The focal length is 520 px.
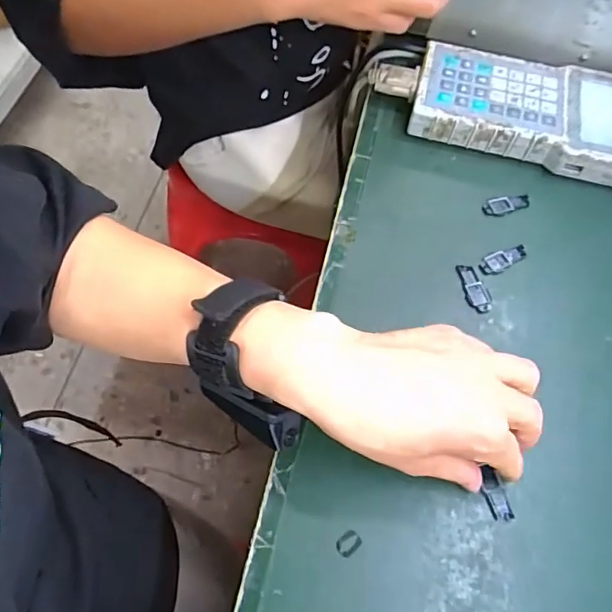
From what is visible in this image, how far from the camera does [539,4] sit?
435mm

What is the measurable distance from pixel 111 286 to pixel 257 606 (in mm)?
196

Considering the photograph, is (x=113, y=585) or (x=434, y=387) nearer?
(x=434, y=387)

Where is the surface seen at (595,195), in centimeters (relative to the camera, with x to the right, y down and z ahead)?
(24.0, -9.2, 43.2)

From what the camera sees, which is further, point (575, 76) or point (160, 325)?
point (575, 76)

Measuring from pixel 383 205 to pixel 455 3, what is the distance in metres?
0.20

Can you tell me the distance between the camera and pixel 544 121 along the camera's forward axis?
42.9 cm

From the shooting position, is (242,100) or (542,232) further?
(242,100)

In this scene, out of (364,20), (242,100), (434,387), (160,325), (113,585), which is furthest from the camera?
(242,100)

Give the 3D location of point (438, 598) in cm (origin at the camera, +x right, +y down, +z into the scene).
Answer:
(7.5, 16.5, 29.3)

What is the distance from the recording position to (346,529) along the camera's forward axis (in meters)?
0.31

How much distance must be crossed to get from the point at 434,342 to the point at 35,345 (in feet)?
0.80

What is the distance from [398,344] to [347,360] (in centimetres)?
3.0

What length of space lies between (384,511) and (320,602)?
61 millimetres

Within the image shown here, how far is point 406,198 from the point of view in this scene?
1.408ft

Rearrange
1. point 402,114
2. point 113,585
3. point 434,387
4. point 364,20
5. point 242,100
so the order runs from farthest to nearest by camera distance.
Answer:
1. point 242,100
2. point 402,114
3. point 364,20
4. point 113,585
5. point 434,387

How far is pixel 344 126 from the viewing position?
1.650 feet

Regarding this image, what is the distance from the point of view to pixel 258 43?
562 mm

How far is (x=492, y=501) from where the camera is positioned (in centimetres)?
31.7

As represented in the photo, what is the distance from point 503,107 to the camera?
434mm

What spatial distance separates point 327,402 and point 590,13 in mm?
404

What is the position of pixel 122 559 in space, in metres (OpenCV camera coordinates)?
(-0.138, 0.191, 0.393)

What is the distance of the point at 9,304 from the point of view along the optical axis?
0.25m
